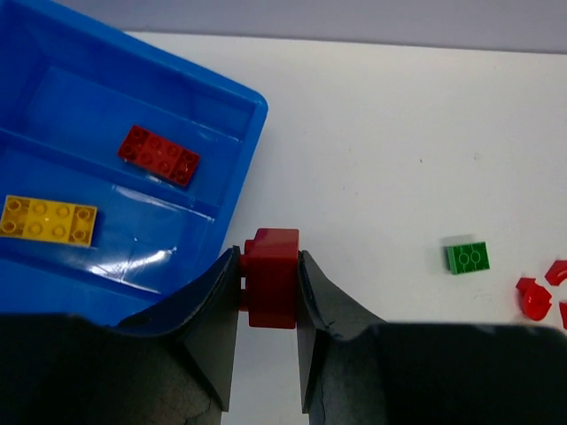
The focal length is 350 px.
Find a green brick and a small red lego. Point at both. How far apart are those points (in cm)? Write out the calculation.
Green brick: at (467, 258), depth ≈ 37.8 cm
Small red lego: at (146, 150), depth ≈ 29.7 cm
Difference in the image plane ≈ 33.7 cm
Depth difference = 37.8 - 29.7 = 8.1 cm
Straight-line distance = sqrt(difference in the image plane^2 + depth difference^2) = sqrt(33.7^2 + 8.1^2) = 34.7 cm
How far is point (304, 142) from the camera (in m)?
0.367
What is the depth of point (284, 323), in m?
0.137
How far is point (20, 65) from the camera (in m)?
0.266
